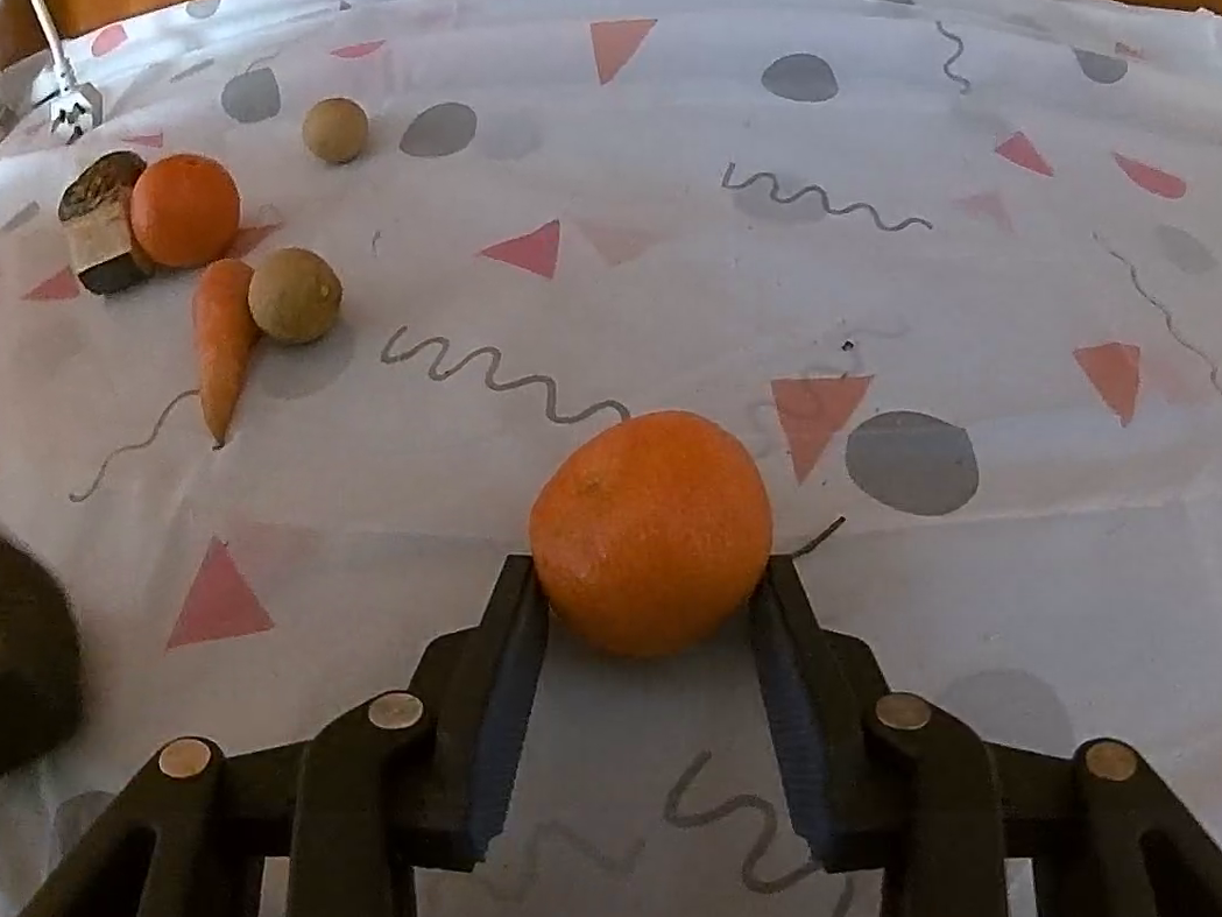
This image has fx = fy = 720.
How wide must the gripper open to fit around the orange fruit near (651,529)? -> around 3.8 cm
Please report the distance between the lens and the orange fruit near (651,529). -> around 10.2 cm
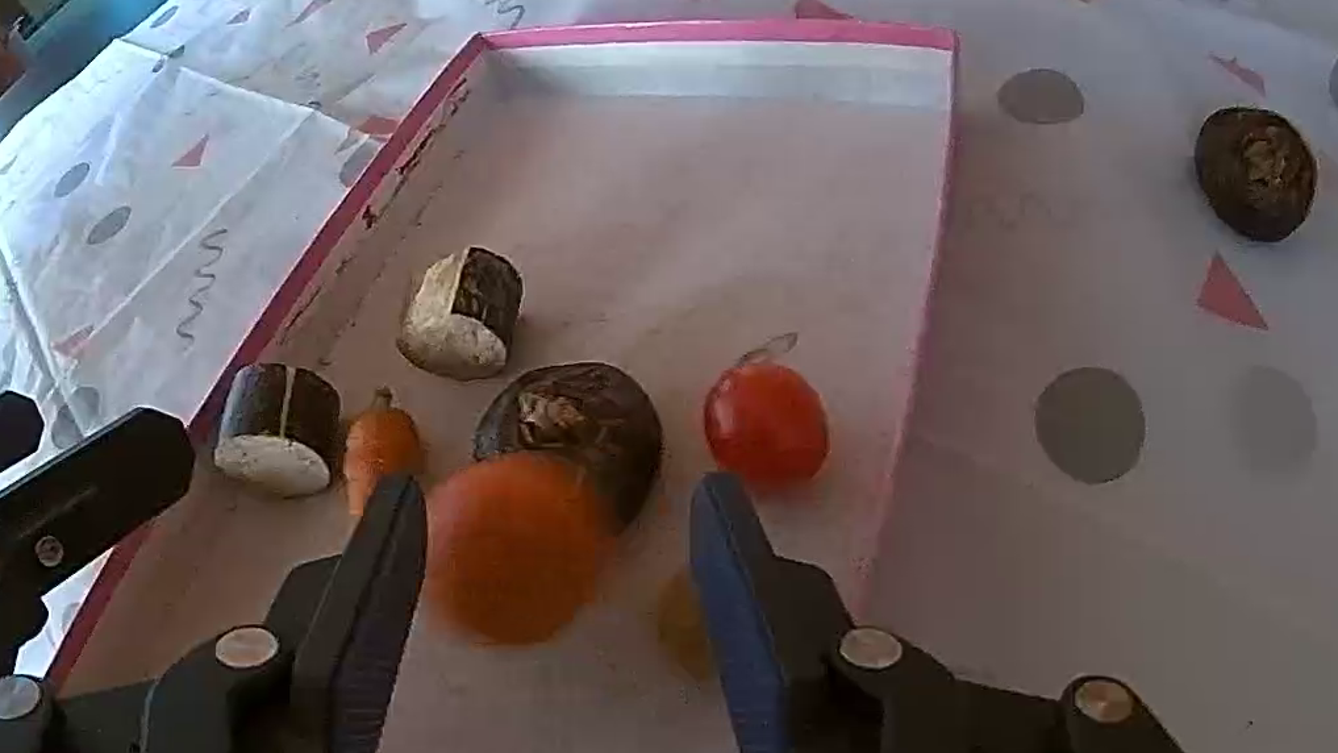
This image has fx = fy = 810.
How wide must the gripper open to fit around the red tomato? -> around 2.7 cm
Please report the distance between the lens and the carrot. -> around 20.9 cm
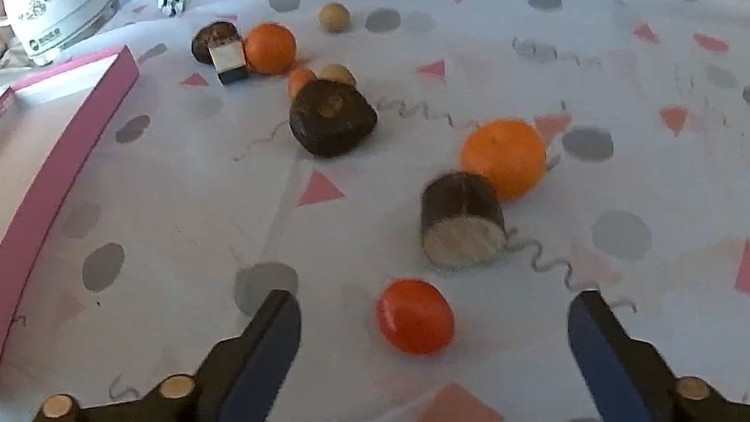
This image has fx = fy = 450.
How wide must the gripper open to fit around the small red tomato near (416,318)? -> around 2.8 cm
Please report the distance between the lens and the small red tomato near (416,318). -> around 15.5 cm
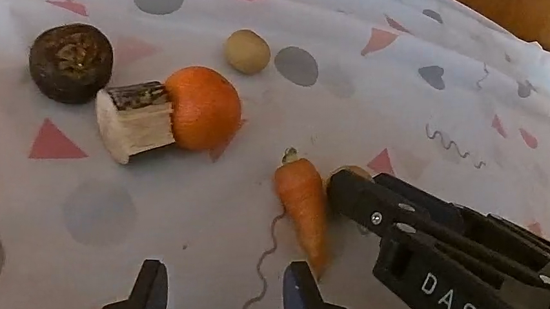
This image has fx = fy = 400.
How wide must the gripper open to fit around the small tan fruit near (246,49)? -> around 2.7 cm
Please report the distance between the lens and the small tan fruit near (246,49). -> around 22.1 cm
